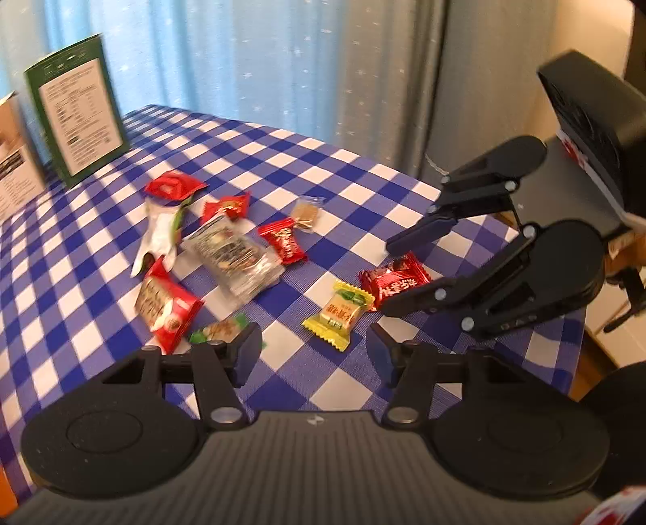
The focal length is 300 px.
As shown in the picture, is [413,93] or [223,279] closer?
[223,279]

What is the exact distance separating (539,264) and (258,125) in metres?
0.415

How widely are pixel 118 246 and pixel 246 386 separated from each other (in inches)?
7.73

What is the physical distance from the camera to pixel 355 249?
0.250m

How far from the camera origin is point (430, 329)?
19.6cm

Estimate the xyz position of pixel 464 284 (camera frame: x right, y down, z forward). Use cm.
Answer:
(8.2, 1.6, 15.2)

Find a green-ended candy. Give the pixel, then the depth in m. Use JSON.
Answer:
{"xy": [220, 331], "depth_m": 0.181}

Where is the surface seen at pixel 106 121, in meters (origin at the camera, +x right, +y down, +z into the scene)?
(-0.313, -0.202, 0.339)

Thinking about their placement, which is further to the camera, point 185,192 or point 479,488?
point 185,192

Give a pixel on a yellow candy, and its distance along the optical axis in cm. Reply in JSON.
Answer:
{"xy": [337, 315], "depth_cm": 19.4}

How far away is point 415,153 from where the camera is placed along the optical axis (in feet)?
3.892

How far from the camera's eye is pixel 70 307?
203mm

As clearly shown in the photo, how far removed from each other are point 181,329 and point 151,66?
69.5 centimetres

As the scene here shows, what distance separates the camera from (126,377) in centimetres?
7.4

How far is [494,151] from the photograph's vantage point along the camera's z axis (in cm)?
18.4

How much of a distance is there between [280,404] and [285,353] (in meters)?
0.035

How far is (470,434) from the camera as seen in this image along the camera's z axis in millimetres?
49

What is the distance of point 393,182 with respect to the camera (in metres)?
0.316

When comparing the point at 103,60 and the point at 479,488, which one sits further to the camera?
the point at 103,60
